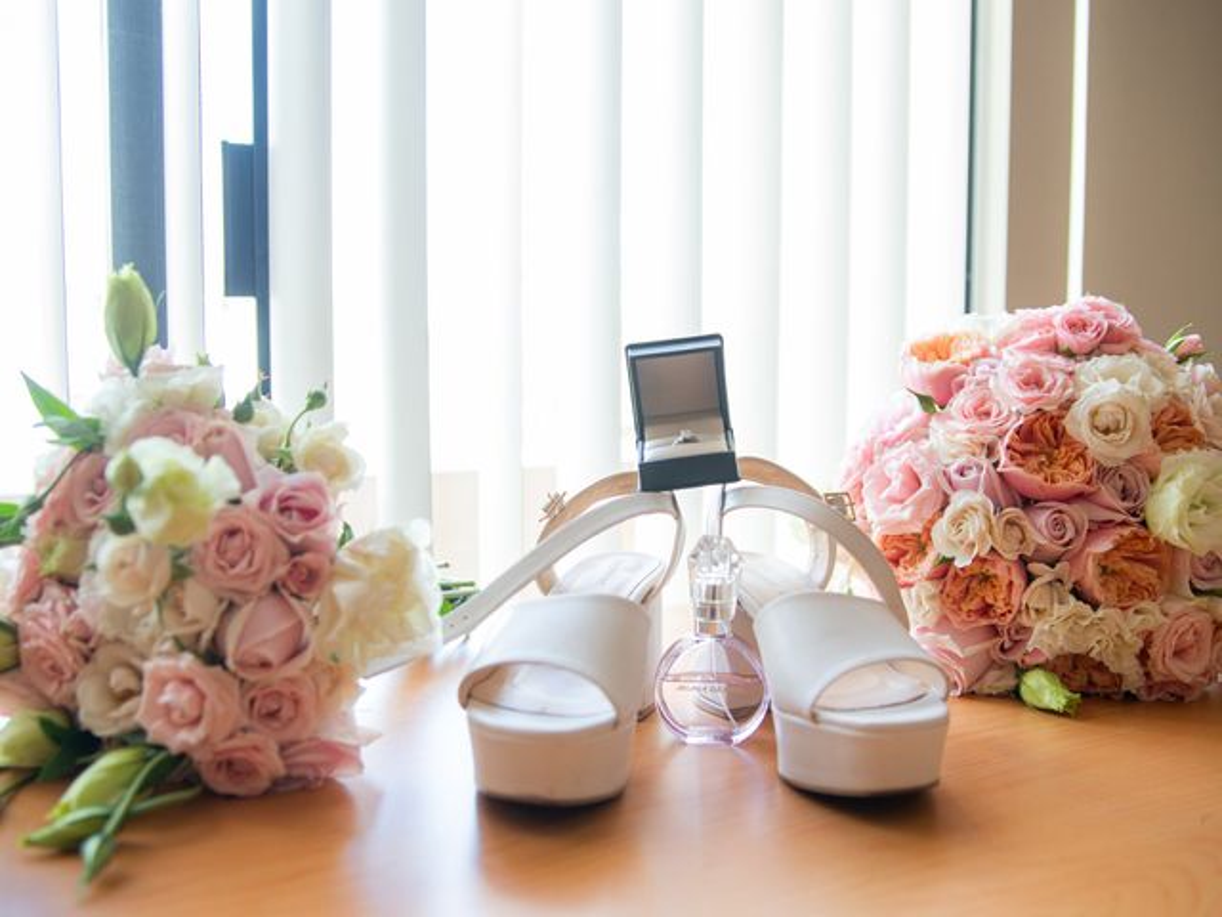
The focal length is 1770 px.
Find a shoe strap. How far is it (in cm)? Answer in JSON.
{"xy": [558, 551], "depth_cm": 101.2}
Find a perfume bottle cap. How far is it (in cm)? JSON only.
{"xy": [715, 579], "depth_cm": 96.9}
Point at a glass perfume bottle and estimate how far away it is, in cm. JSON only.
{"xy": [713, 658], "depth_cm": 99.3}
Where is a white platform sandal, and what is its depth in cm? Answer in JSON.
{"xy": [566, 656], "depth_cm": 87.5}
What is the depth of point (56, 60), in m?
1.187
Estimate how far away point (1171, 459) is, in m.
1.062
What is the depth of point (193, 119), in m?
1.270
